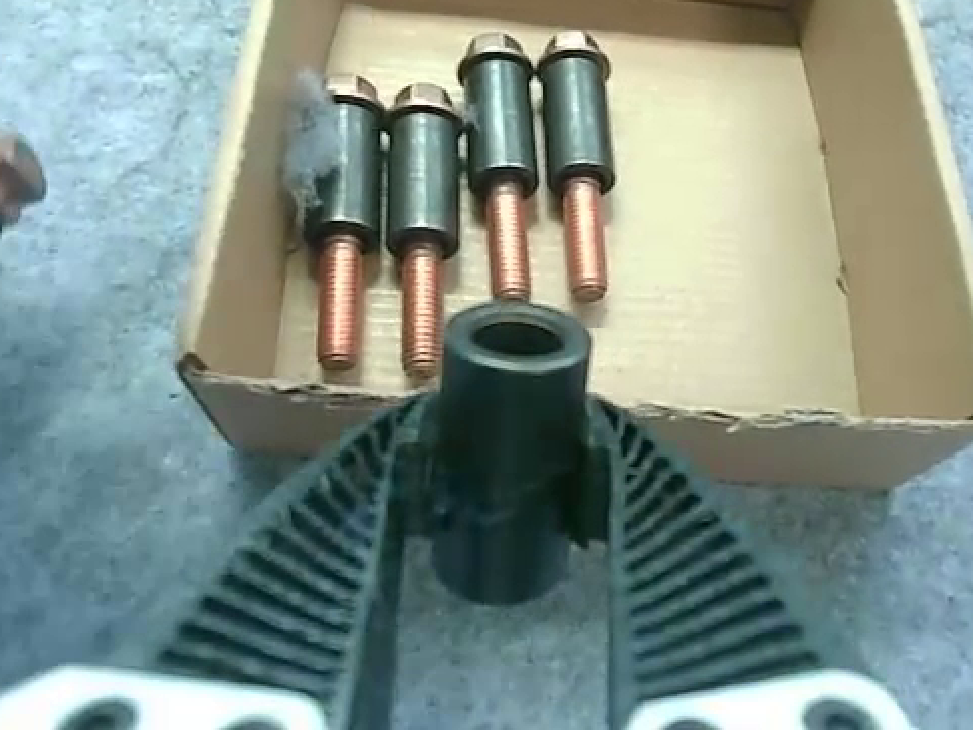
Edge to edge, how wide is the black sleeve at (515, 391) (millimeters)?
20 mm wide.
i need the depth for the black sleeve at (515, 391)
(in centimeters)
The black sleeve at (515, 391) sits about 10 cm away.
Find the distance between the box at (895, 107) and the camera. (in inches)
About 8 in.
